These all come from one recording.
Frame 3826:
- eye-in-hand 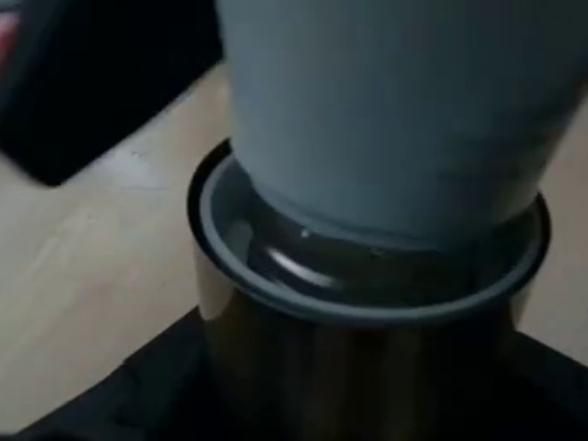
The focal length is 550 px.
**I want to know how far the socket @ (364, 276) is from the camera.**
Depth: 2.4 in.

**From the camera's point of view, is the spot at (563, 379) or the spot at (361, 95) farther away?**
It's the spot at (563, 379).

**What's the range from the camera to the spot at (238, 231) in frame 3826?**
Estimated at 2.6 in.

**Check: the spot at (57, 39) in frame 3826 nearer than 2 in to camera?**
nope

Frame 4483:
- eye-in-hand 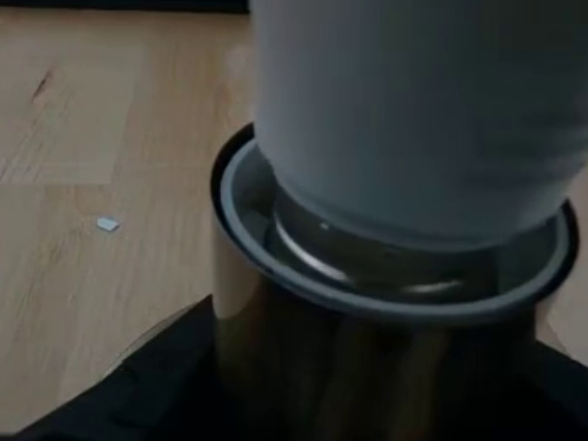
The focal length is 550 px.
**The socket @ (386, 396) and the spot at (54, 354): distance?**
Looks like 3.6 in.

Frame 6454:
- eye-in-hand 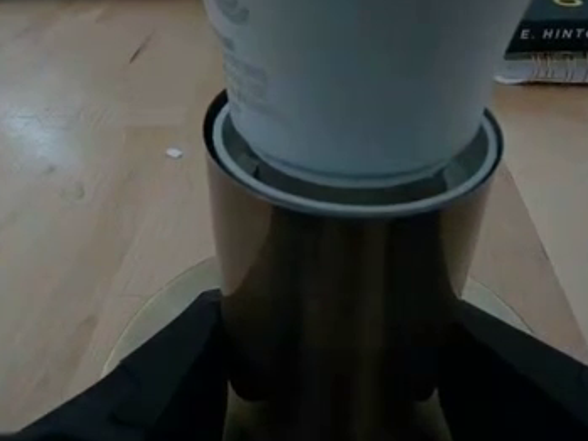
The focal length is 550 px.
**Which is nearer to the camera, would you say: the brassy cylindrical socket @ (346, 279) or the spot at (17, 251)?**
The brassy cylindrical socket @ (346, 279), by the look of it.

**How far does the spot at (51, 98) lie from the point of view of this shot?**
Roughly 10.0 in from the viewpoint.

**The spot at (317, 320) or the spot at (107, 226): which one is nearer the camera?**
The spot at (317, 320) is nearer the lens.

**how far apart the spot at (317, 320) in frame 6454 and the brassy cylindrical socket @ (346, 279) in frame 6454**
0.3 in

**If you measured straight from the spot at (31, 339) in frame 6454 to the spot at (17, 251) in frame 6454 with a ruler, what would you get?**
About 1.5 in apart.

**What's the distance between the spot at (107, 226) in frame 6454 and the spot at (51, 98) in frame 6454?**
My estimate is 4.2 in.

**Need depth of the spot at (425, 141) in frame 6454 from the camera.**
Maybe 2.5 in.

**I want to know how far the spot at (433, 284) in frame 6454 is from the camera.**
Maybe 3.0 in.

